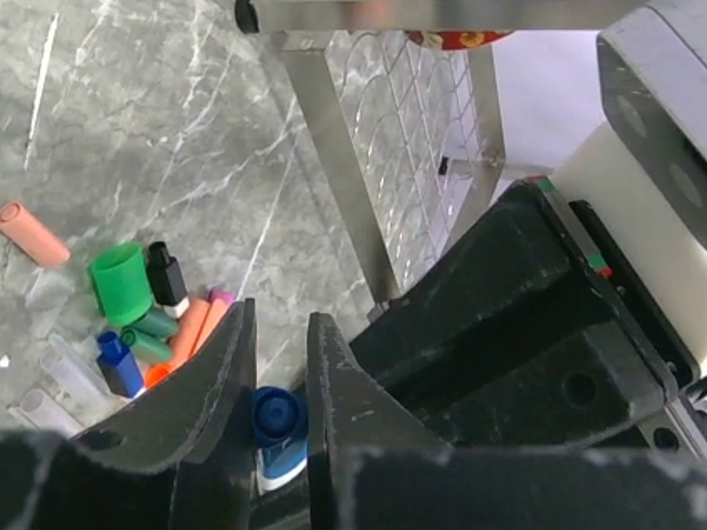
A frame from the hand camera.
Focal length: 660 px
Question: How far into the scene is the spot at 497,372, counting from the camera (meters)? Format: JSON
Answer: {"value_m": 0.158}

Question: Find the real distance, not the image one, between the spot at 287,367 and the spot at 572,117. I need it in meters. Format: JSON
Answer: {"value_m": 0.515}

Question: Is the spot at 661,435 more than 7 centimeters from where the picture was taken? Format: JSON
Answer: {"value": true}

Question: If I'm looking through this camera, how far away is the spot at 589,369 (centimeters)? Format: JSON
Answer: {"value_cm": 13.9}

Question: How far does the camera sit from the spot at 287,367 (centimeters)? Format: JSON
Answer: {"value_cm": 48.6}

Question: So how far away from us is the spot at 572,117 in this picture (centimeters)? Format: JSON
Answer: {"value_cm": 80.3}

